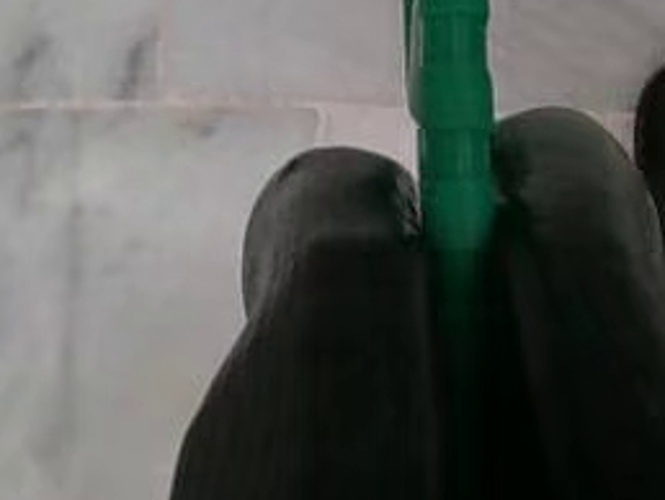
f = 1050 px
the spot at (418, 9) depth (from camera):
8.5cm
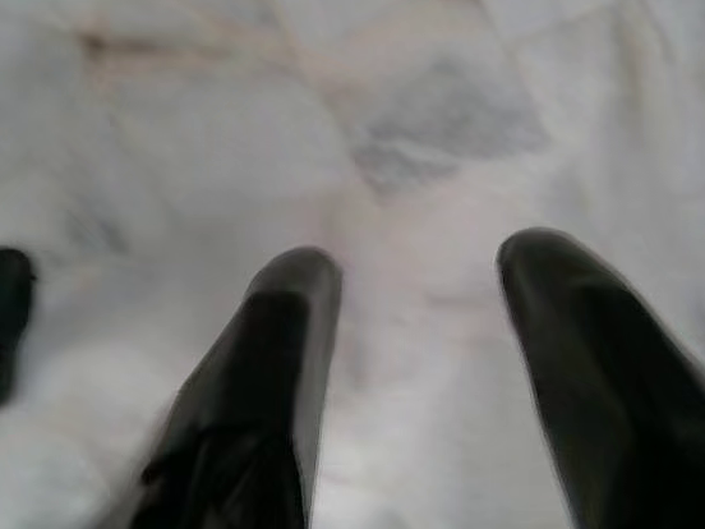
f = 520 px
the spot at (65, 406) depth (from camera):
63.0cm
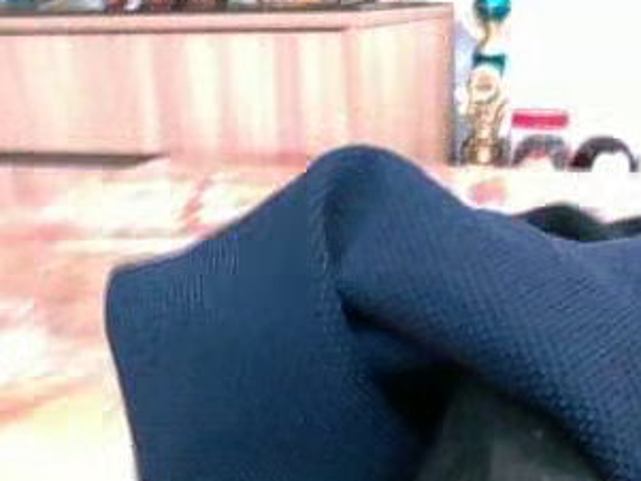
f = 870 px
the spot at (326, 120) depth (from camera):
107.3cm
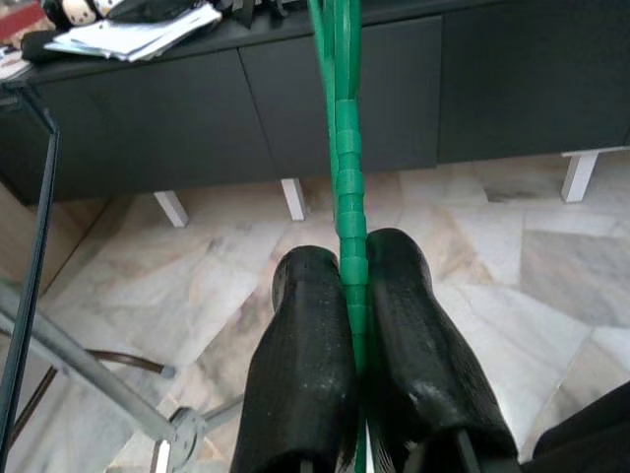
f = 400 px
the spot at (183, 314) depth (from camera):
102.8cm
